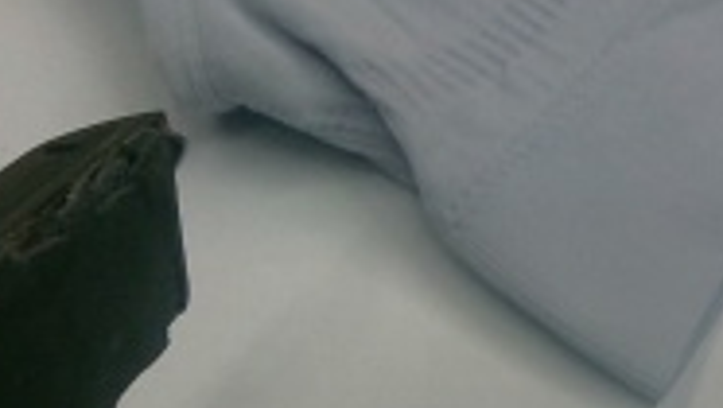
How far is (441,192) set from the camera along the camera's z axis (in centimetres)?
18.9

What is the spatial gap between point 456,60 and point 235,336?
0.273 feet

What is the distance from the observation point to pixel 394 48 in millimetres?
205

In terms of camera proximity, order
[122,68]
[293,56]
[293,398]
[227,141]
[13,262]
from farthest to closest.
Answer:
[122,68] > [227,141] > [293,56] > [293,398] > [13,262]

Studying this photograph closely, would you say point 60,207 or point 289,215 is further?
point 289,215

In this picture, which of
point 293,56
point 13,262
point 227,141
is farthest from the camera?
point 227,141

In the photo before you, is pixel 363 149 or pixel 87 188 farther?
pixel 363 149

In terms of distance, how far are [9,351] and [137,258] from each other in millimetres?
17

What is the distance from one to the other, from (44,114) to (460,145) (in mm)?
122

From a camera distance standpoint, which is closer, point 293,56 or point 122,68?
point 293,56

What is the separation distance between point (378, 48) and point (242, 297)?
0.213 ft

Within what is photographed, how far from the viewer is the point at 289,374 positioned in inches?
7.16

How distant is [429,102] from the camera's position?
19.8cm

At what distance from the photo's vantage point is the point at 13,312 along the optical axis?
0.232 feet

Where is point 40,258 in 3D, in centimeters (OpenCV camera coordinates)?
(-2.5, 0.4, 7.3)

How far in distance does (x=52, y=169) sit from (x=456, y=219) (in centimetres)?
11.5

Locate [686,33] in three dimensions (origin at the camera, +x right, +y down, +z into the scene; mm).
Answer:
(95, -50, 232)

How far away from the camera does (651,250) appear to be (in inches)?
7.33

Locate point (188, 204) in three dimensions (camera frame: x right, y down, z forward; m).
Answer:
(-0.041, -0.001, 0.218)

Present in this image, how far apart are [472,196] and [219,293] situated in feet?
0.197

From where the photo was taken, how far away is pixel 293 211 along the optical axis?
212mm

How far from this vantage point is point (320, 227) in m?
0.207

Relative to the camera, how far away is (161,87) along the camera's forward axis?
25.0cm
